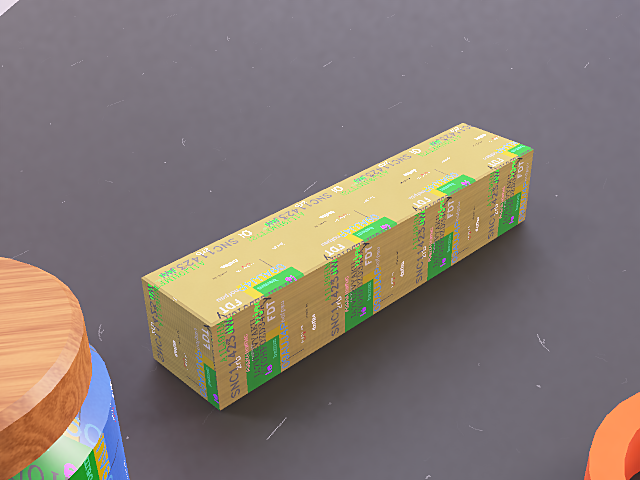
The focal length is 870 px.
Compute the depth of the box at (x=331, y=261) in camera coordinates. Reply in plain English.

Roughly 0.322 metres from the viewpoint.

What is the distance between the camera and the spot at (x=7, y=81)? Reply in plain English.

That's 0.582 metres.

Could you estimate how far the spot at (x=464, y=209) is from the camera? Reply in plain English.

0.375 metres.

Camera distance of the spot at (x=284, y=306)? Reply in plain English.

I'd estimate 0.313 metres.

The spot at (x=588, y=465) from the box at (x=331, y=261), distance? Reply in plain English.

Roughly 0.115 metres in a straight line.

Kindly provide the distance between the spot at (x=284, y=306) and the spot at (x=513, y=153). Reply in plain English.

It comes to 0.142 metres.

